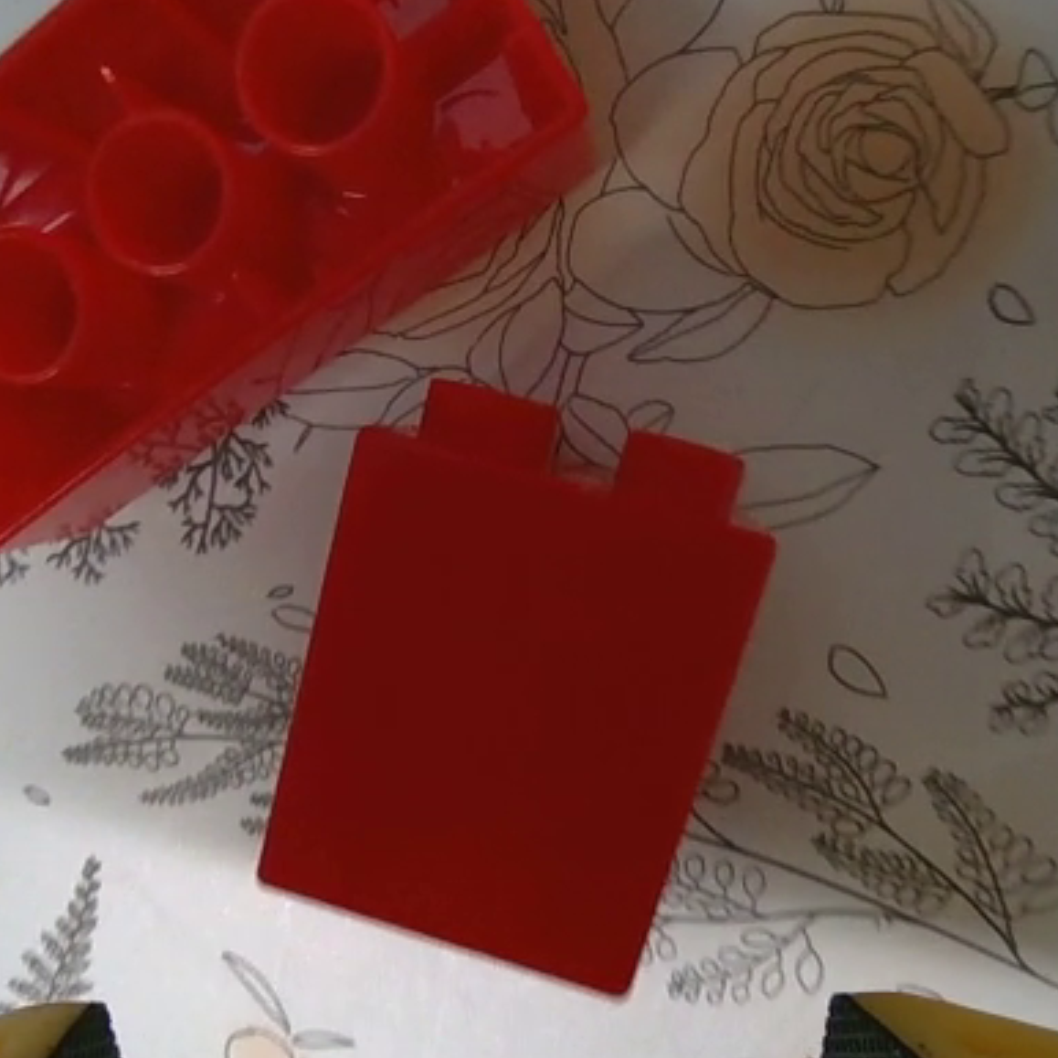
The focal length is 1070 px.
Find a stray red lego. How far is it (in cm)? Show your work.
Position in the image: (527, 648)
Edges: (432, 935), (572, 479)
Size in the image = √((572 − 432)² + (935 − 479)²) = 477 px
Physical size ≈ 3.8 cm
Distance = focal length × physical size / size in the image = 1070 × 3.8 / 477 = 8.5 cm
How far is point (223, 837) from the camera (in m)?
0.122
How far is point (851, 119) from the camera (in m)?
0.097
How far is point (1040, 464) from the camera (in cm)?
10.0
